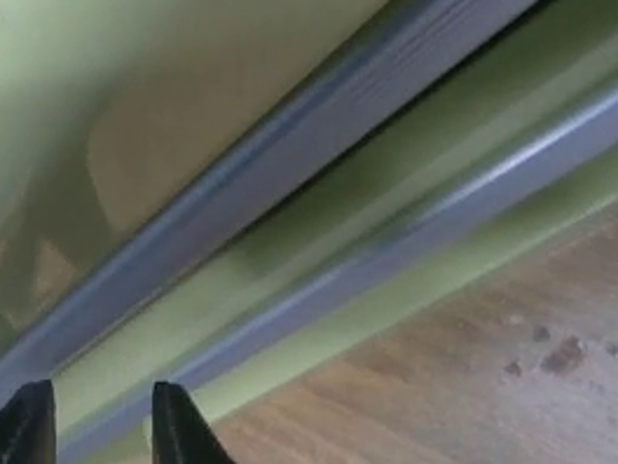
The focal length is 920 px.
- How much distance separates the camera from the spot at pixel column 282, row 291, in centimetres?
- 18.0 cm, roughly.
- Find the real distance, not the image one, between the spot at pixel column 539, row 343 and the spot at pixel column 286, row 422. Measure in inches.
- It comes to 3.6 in.
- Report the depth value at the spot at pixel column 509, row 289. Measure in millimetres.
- It's 235 mm away.
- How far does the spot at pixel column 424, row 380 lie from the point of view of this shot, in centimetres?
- The depth is 25.4 cm.
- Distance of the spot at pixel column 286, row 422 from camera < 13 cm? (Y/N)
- N
